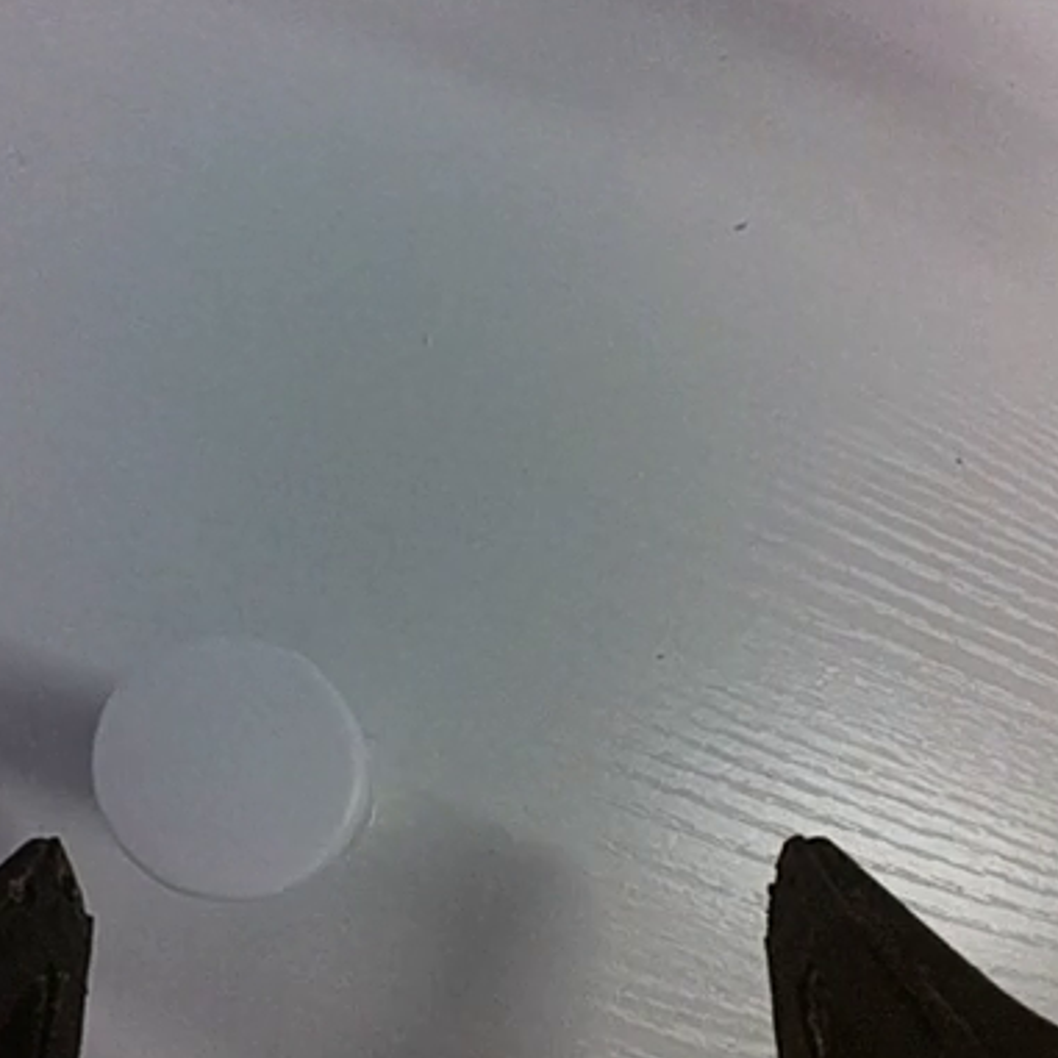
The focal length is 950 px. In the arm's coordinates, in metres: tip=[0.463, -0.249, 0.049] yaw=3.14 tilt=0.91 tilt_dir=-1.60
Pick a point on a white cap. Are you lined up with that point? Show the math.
White cap: at (229, 767)
Going straight down, the gripper lands at: (424, 889)
Offset right in the image: about -0.016 m
Offset up in the image: about 0.012 m
Image right, in the arm's axes = (cos(yaw), sin(yaw)) = (cos(3.14), sin(3.14)) = (-1.000, 0.002)
Image up, in the arm's axes = (-sin(yaw), cos(yaw)) = (-0.002, -1.000)
Move = offset right * image right + offset up * image up = -0.016 * (-1.000, 0.002) + 0.012 * (-0.002, -1.000) = (0.016, -0.012) m
New position = tip + move = (0.463, -0.249) + (0.016, -0.012) = (0.479, -0.261) m
Distance to move = sqrt(0.016^2 + (-0.012)^2) = 0.02000 m
Lined up (within 0.02 m)? 0.02000 >= 0.02, so no
